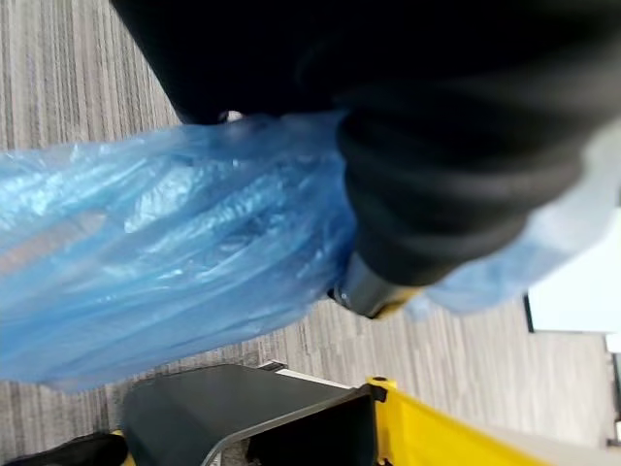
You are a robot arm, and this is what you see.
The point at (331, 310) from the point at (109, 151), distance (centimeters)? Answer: 82.7
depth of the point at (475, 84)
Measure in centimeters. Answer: 4.4
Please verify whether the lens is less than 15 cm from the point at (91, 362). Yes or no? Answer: Yes
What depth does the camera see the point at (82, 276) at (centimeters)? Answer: 10.7
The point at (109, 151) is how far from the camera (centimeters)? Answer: 10.0
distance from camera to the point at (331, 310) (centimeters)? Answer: 89.2
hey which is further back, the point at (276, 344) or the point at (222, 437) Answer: point at (276, 344)
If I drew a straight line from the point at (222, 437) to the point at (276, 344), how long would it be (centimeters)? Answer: 47.9
